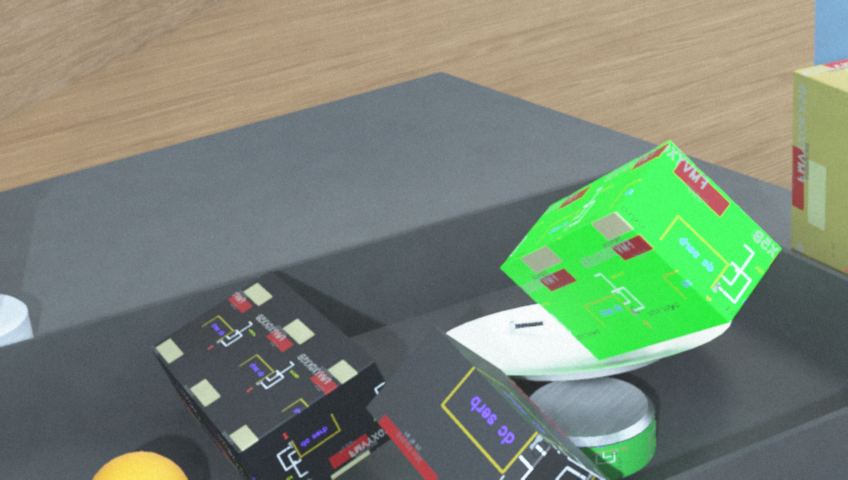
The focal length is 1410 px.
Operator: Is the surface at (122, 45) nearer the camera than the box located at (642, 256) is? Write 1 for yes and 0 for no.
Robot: 0
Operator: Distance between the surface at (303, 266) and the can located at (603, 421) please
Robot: 28.4 centimeters
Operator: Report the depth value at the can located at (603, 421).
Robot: 87.2 centimeters
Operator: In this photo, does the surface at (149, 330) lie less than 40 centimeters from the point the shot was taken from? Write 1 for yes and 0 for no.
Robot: 0
